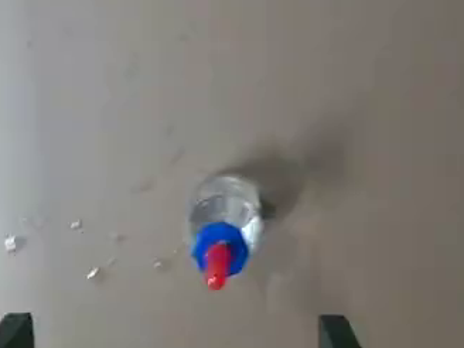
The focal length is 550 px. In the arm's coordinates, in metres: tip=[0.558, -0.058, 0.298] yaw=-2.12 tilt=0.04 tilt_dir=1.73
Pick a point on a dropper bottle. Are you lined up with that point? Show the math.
Dropper bottle: pixel (225, 215)
Where the gripper would land: (212, 149)
Offset right in the picture ≈ 0.012 m
Offset up in the picture ≈ -0.029 m
Picture right, in the arm's axes = (cos(yaw), sin(yaw)) = (cos(-2.12), sin(-2.12)) = (-0.522, -0.853)
Picture up, in the arm's axes = (-sin(yaw), cos(yaw)) = (0.853, -0.522)
Move = offset right · picture right + offset up · picture up = 0.012 · (-0.522, -0.853) + (-0.029) · (0.853, -0.522) = (-0.031, 0.005) m
New position = tip + move = (0.558, -0.058) + (-0.031, 0.005) = (0.527, -0.053) m
Distance to move = √((-0.031)² + 0.005²) = 0.031 m
Lined up (within 0.02 m)? 0.031 ≥ 0.02, so no
